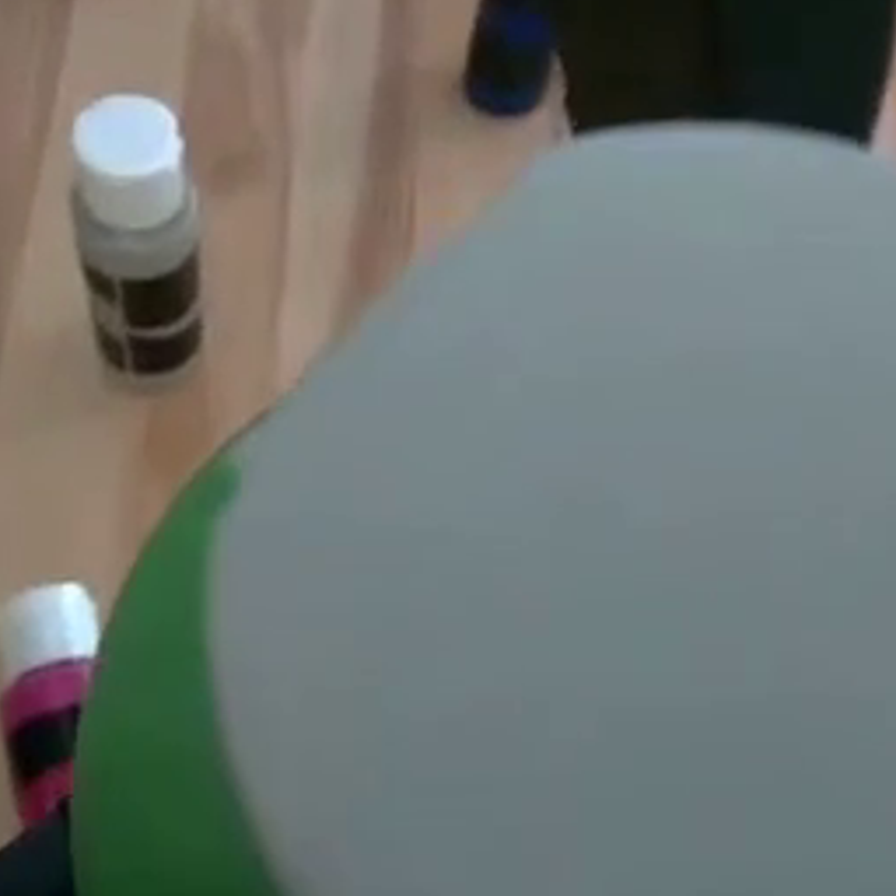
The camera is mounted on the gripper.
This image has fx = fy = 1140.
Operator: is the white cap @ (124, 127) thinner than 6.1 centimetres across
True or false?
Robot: true
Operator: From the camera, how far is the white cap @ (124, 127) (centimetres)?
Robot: 29.3 centimetres
